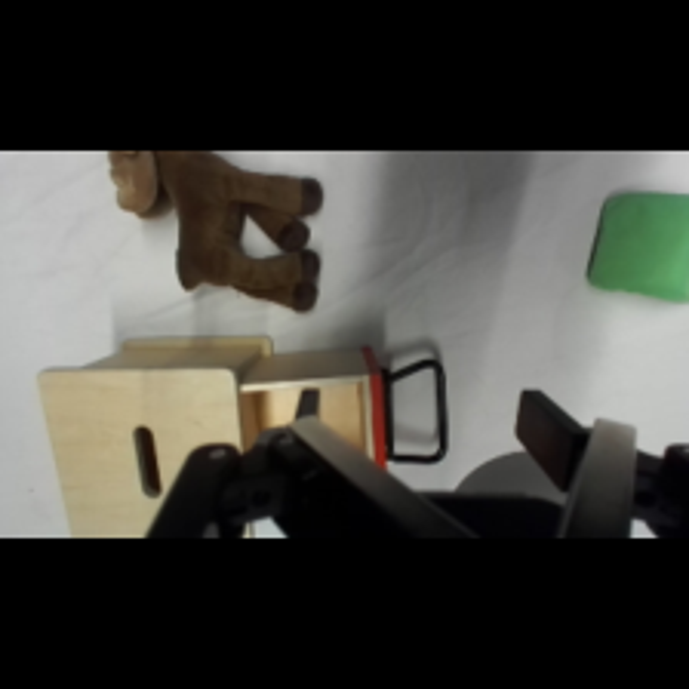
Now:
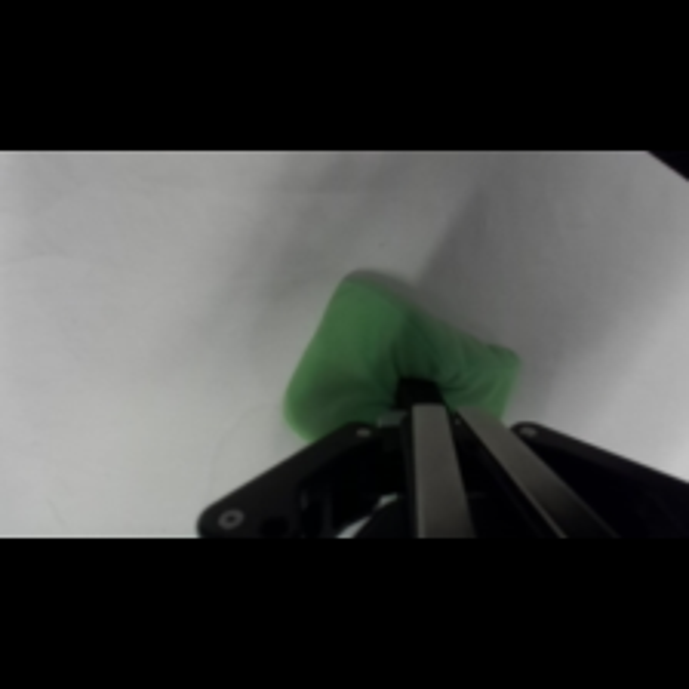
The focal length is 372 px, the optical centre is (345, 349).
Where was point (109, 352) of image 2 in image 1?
[487, 285]
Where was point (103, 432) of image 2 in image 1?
[493, 327]
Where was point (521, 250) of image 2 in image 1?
out of view
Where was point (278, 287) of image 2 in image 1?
[565, 221]
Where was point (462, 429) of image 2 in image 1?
on the gripper
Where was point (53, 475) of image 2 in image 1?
[474, 356]
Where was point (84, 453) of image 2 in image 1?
[486, 341]
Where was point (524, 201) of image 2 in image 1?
out of view
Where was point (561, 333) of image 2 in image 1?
out of view
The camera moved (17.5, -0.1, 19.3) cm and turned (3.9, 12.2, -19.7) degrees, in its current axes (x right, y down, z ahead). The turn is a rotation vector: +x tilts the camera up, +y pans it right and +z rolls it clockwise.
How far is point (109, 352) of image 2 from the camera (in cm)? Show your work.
In image 1: (487, 285)
Lens distortion: small
Corrected for the turn = (487, 285) rotated by (-3.9, -12.2, 19.7) degrees = (411, 349)
Shift in x = 411 - 109 = 302 px
Pixels from centre = 411 - 345 = 66 px
Depth = (focal length · move right - pixels from centre · move ahead) / shift = (372 · 17.5 - 66 · 19.3) / 302 = (6510 - 1273.8) / 302 = 5236.2 / 302 = 17.3 cm
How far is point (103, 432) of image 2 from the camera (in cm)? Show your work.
In image 1: (493, 327)
Lens distortion: small
Corrected for the turn = (493, 327) rotated by (-3.9, -12.2, 19.7) degrees = (403, 388)
Shift in x = 403 - 103 = 300 px
Pixels from centre = 403 - 345 = 58 px
Depth = (focal length · move right - pixels from centre · move ahead) / shift = (372 · 17.5 - 58 · 19.3) / 300 = (6510 - 1119.4) / 300 = 5390.6 / 300 = 18.0 cm
